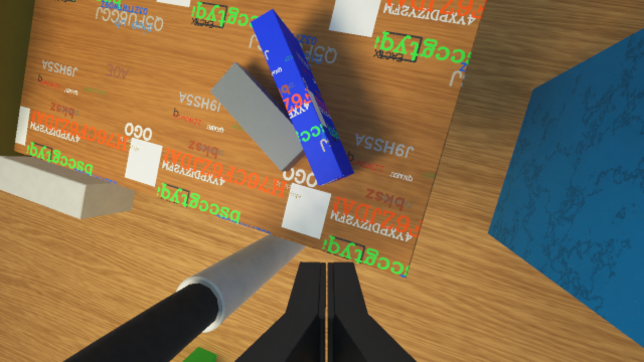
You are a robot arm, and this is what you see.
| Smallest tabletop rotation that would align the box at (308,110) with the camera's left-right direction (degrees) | 67° |
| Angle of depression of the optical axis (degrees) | 76° |
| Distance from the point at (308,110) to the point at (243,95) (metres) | 0.137 meters |
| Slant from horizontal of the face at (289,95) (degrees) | 0° |
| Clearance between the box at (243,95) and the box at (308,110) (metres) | 0.005 meters |
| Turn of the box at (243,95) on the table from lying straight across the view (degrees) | 47° |
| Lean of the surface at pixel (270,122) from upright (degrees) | 90° |
